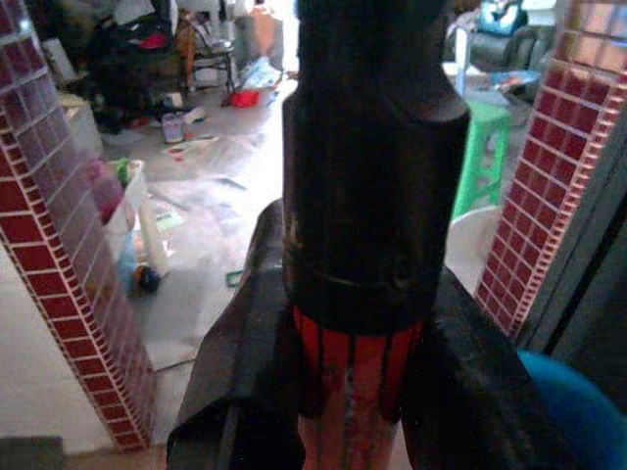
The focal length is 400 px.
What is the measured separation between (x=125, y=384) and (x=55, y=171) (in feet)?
1.464

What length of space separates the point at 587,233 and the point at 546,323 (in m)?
0.260

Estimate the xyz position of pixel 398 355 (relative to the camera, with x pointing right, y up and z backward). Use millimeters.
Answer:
(13, -20, -62)

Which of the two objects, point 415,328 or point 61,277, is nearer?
point 415,328

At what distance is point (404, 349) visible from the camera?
0.201 ft

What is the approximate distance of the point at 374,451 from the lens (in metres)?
0.076

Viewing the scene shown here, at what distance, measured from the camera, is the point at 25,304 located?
2.107ft

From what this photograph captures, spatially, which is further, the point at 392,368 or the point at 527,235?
the point at 527,235

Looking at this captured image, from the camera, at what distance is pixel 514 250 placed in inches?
35.67

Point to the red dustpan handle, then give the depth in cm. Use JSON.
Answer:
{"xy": [355, 377], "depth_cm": 6.2}

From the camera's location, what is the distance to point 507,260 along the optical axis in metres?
0.936

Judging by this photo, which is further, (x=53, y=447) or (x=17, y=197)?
(x=53, y=447)

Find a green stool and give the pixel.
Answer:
[482, 146]

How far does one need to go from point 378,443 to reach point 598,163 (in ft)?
2.677

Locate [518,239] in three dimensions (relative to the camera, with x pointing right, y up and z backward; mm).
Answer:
(458, -25, -892)

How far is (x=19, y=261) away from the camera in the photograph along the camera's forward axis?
59.0cm

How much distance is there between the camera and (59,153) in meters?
0.627

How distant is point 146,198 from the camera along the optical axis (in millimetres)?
1246

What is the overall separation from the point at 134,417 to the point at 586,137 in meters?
1.034
